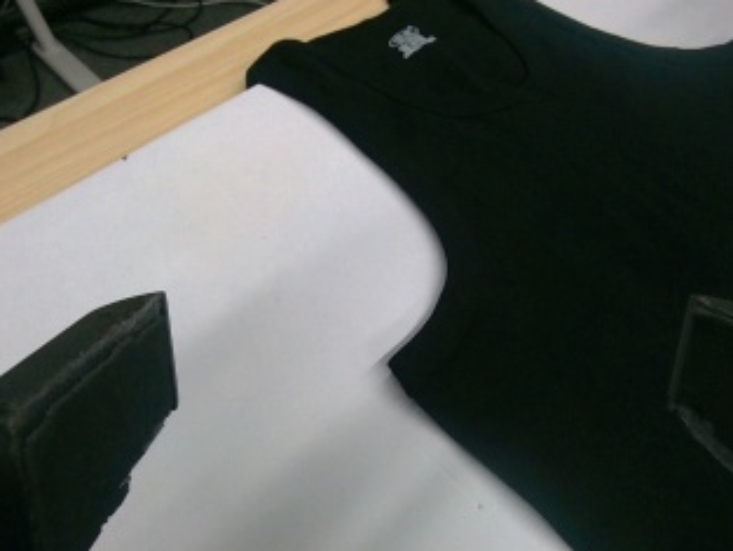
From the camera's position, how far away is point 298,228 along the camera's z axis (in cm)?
25.9

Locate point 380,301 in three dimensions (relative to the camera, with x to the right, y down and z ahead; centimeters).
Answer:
(0.7, 1.2, 23.7)

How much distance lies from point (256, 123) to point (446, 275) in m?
0.15

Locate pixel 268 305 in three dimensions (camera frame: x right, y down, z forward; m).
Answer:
(-0.045, 0.014, 0.235)

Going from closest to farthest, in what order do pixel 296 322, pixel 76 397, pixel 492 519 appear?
pixel 76 397 → pixel 492 519 → pixel 296 322

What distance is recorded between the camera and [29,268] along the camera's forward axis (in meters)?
0.24

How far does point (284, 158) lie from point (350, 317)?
0.349 feet

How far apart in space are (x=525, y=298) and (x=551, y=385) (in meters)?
0.04

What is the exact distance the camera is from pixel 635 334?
22.5cm

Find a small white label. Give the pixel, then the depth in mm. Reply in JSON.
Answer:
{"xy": [410, 38], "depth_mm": 343}

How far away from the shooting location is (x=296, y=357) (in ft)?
0.73

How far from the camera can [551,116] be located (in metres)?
0.30

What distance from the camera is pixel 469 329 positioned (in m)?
0.23

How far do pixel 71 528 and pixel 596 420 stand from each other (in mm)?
196

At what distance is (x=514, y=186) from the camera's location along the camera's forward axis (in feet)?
0.89

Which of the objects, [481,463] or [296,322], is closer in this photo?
[481,463]

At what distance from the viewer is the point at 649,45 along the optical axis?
0.34 metres

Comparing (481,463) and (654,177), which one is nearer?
(481,463)
